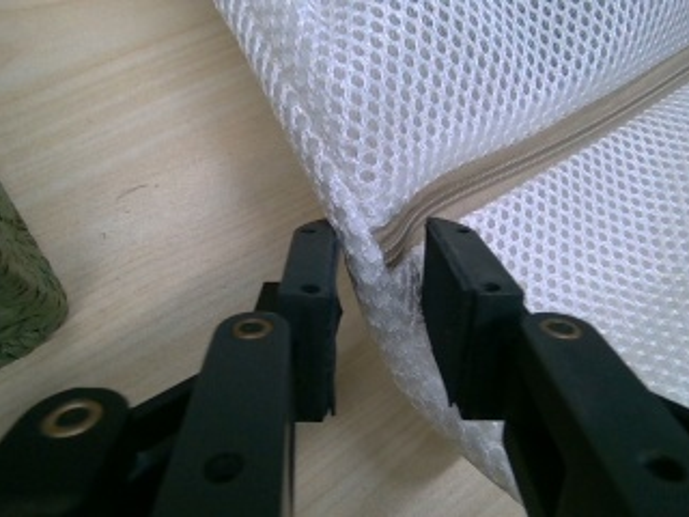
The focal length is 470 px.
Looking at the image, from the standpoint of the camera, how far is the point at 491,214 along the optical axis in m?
0.149

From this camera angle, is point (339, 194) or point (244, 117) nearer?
point (339, 194)

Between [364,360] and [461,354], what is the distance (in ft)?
0.190

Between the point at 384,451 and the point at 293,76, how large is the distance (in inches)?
4.09

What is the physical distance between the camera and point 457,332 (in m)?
0.081

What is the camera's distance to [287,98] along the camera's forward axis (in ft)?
0.393

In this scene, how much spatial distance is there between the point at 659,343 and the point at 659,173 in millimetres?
71

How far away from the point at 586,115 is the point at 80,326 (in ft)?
0.596

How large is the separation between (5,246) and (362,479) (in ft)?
0.323

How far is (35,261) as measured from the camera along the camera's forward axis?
10.9 centimetres

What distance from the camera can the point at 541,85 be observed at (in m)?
0.161

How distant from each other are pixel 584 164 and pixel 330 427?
0.419 feet

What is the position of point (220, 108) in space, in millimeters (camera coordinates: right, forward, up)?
(-40, 151, 49)

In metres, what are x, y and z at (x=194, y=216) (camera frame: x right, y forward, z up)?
(-0.044, 0.137, 0.012)

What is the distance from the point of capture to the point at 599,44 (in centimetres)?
17.1

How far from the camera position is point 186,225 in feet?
0.444

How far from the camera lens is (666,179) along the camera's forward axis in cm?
17.4

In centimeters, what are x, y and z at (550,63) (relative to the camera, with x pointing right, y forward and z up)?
(7.2, 16.2, 6.9)

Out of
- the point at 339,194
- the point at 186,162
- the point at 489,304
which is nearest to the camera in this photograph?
the point at 489,304

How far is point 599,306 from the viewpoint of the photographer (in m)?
0.146

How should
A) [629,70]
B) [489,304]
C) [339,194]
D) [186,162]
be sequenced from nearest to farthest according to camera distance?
[489,304] → [339,194] → [186,162] → [629,70]

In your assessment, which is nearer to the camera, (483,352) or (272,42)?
(483,352)

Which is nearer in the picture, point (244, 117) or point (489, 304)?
point (489, 304)
